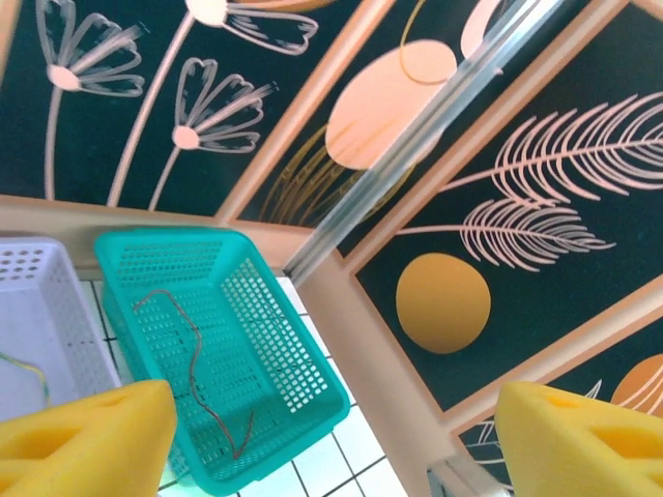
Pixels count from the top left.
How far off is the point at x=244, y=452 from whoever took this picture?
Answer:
Roughly 55.2 cm.
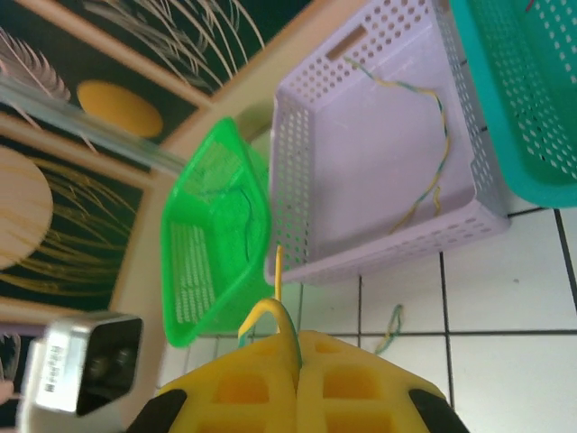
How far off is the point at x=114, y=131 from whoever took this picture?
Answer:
Roughly 83.8 cm.
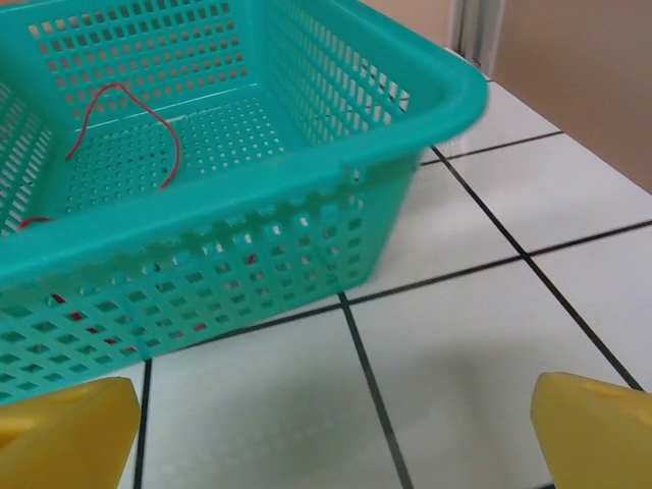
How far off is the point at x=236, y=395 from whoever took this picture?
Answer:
Roughly 17.7 cm.
